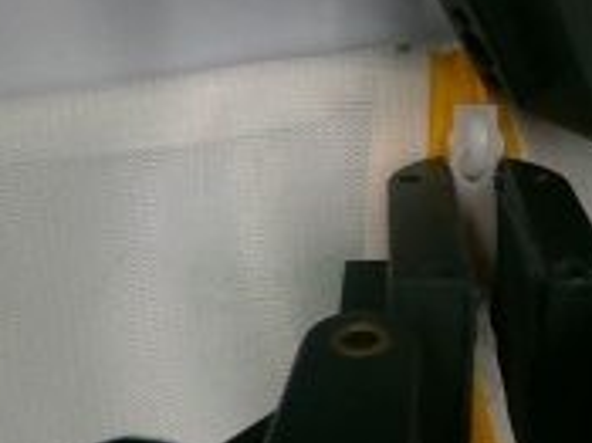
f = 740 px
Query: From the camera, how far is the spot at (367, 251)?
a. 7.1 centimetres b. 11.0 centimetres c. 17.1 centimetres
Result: b
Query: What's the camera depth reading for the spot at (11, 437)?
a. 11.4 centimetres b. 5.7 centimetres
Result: a
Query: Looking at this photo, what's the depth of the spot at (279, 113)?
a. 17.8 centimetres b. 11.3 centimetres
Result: b
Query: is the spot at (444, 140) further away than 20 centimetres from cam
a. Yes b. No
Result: b
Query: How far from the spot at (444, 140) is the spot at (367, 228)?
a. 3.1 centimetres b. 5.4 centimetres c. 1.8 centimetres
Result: c
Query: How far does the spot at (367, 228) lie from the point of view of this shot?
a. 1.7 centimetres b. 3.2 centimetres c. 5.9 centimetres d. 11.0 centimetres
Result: d
